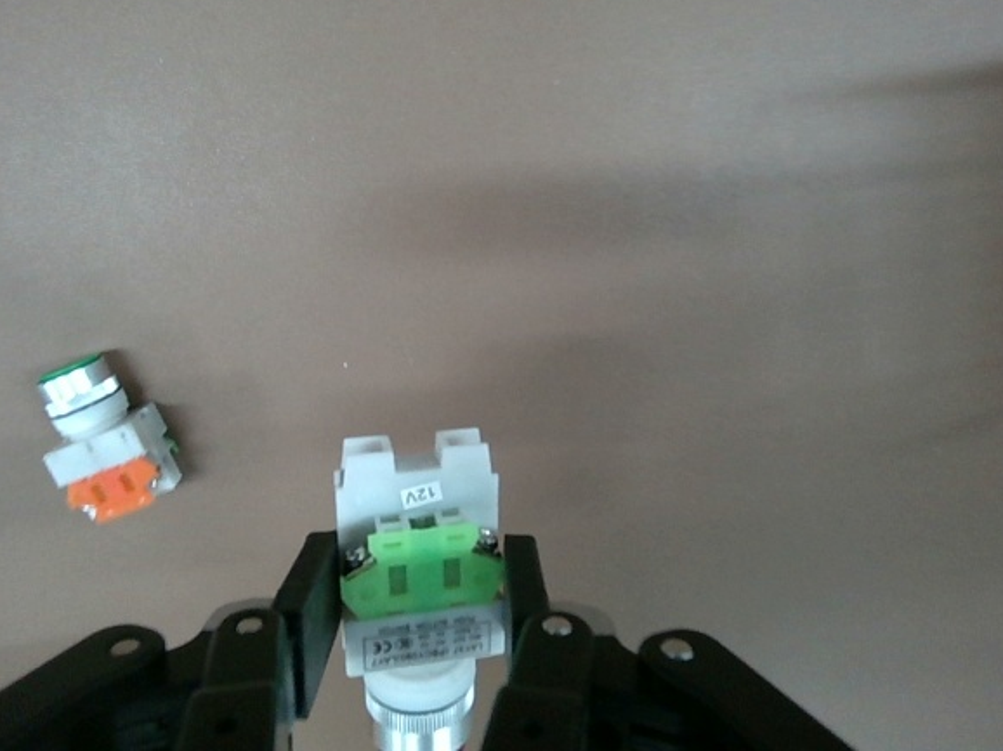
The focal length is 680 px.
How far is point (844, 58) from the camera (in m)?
0.29
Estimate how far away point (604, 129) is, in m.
0.28
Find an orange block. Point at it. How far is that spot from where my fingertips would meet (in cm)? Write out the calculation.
Where the fingertips would meet: pixel (419, 596), depth ≈ 16.4 cm
Orange block: pixel (115, 491), depth ≈ 26.4 cm
Forward = object depth − fingertip depth = 26.4 − 16.4 = 10.0 cm
Right of the fingertips ≈ -12.6 cm
Down from the fingertips ≈ -0.3 cm
Distance = √(forward² + right² + down²) = √(10.0² + (-12.6)² + (-0.3)²) = 16.1 cm
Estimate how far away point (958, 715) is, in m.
0.38
